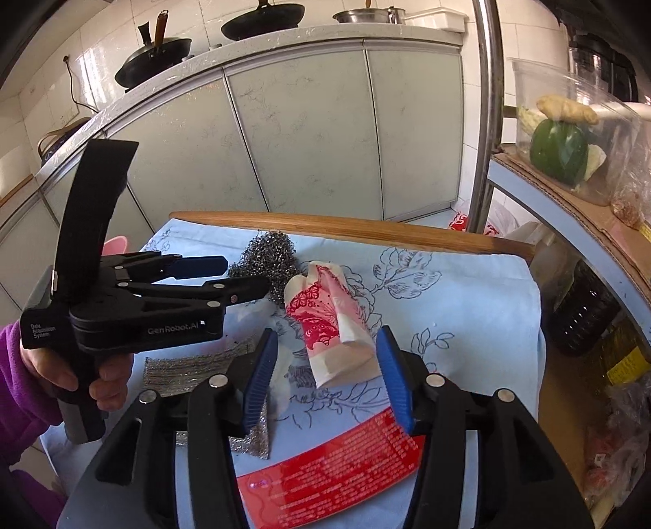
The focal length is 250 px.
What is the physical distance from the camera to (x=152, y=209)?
25.21 inches

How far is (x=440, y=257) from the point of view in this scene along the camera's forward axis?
0.680ft

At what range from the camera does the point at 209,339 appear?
121 mm

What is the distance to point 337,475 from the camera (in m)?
0.095

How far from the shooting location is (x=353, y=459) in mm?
101

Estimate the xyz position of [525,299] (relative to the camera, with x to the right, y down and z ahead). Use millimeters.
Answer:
(149, 23, 143)

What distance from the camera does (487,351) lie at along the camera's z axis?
138 mm

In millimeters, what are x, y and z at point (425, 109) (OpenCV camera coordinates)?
(336, -536, 675)

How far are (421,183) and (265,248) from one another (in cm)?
85.3

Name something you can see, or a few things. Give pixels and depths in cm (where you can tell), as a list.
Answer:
- silver mesh cloth [191, 366]
- steel post [486, 122]: 27.4 cm
- red printed packet [334, 468]: 9.8 cm
- purple sleeve [16, 366]

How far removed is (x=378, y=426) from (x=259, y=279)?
127mm

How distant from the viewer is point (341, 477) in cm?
9.4

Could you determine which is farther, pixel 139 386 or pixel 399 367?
pixel 139 386

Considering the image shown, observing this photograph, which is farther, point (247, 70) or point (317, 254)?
point (247, 70)

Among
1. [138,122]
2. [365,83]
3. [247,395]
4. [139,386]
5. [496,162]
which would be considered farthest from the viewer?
[365,83]

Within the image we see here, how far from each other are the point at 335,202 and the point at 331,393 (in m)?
0.751

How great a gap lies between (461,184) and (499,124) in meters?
0.738

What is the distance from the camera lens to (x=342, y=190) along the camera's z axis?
2.664 ft
